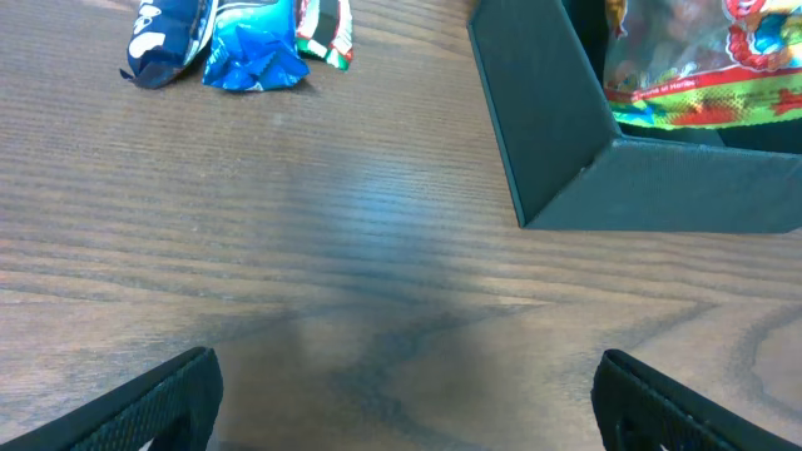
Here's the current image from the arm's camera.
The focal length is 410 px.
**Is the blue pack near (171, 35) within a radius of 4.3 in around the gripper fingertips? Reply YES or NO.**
NO

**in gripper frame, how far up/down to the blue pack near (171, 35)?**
2.7 in up

